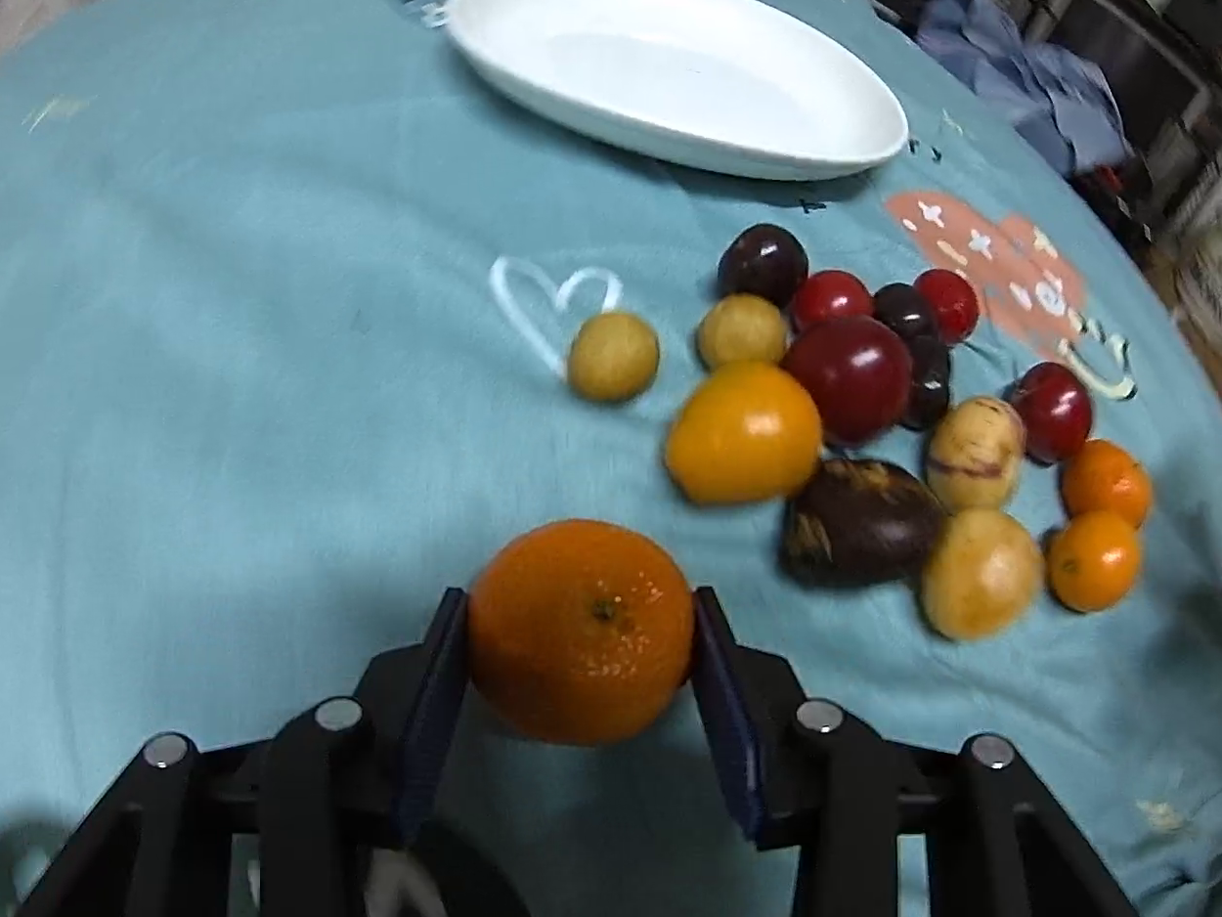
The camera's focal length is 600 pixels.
> Planning a pinch grasp on the orange mandarin located at (582,629): how wide is it in cm? Reply in plain English.
Around 3.9 centimeters, I'd say.
> what's the real distance the orange mandarin located at (582,629) to the lone yellow fruit located at (613,356)
(Unit: cm) Reply in plain English.
I get 8.8 centimeters.
> The orange mandarin located at (582,629) and the empty white oval plate located at (675,67): which of them is farther from the lens? Reply in plain English.
Farther: the empty white oval plate
